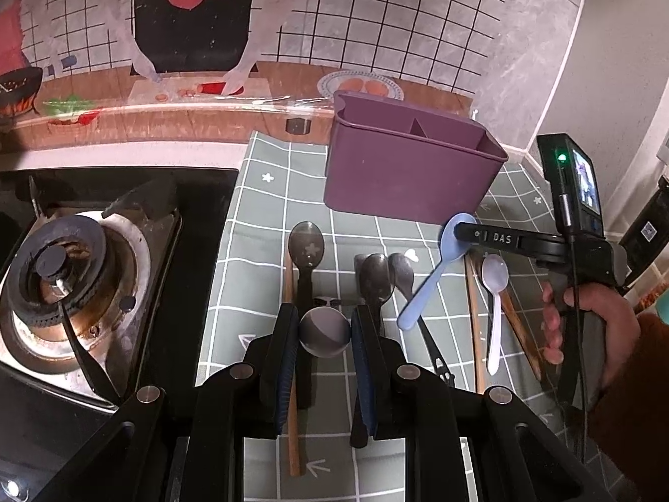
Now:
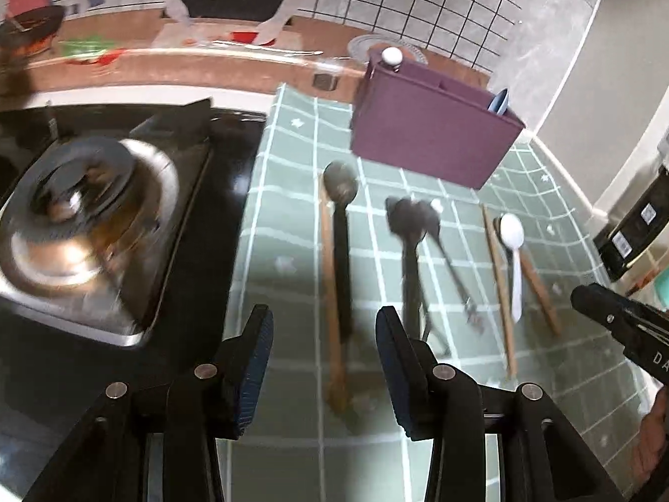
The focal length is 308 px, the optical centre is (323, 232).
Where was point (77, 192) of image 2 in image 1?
[60, 278]
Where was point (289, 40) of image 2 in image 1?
[256, 87]
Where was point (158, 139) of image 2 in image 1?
[130, 214]
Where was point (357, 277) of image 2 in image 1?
hidden
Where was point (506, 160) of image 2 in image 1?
[494, 186]
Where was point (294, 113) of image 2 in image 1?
[265, 166]
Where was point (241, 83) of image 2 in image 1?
[215, 135]
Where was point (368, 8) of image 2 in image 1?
[332, 44]
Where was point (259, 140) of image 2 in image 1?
[230, 201]
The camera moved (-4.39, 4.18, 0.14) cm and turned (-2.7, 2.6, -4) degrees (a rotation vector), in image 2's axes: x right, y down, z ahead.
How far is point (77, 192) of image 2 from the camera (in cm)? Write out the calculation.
Match in image 1: (60, 278)
Lens distortion: too large to triangulate
Depth by eye ≈ 16.9 cm
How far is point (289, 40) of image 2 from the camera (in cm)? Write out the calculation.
Match in image 1: (256, 87)
Lens distortion: too large to triangulate
Depth by eye ≈ 35.2 cm
